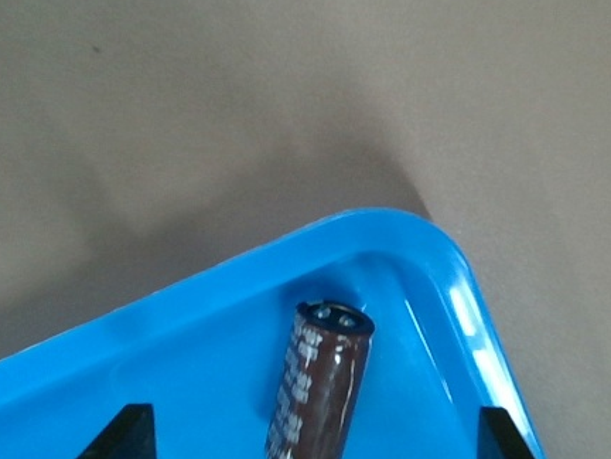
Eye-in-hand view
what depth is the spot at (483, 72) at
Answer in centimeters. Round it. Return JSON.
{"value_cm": 19}

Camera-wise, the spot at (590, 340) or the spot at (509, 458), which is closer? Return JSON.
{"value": "spot at (509, 458)"}

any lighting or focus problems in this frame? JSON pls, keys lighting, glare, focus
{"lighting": "adequate, with soft shadows on the surface", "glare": "bright reflections on the right-hand rim and wall of the tray", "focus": "a bit soft, the printed text is hard to read"}

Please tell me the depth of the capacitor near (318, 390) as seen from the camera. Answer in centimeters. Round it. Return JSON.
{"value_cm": 19}

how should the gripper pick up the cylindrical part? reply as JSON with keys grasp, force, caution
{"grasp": "close the jaws across the sides of the cylinder", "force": "gentle but firm", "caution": "don't press on the metal terminals at the end or let it roll"}

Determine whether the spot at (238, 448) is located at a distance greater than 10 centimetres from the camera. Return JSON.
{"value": true}

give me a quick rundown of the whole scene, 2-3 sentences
A blue plastic tray with a rounded corner sits on a plain grey-brown surface. Inside it lies a dark brown cylinder with pale printing on its side and two metal terminals on its end, partly cut off by the bottom of the frame. Two dark gripper tips poke in at the bottom edge.

